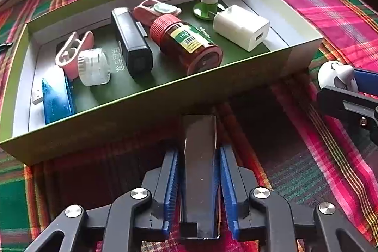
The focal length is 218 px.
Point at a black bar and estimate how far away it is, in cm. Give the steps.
Location: (131, 42)
Opposite edges: (120, 45), (144, 36)
Size in the image = √((144 − 120)² + (45 − 36)²) = 26 px
True size ≈ 1.8 cm
Distance from the camera = focal length × true size ÷ size in the image = 218 × 1.8 ÷ 26 = 15.1 cm
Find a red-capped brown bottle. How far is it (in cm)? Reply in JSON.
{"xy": [187, 42], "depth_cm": 14.1}
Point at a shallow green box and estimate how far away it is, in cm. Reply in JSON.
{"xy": [134, 103], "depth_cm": 11.4}
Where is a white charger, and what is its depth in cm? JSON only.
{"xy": [241, 27], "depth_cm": 16.9}
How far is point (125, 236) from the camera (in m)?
0.06
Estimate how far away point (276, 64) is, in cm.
14.5
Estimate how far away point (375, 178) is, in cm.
11.1
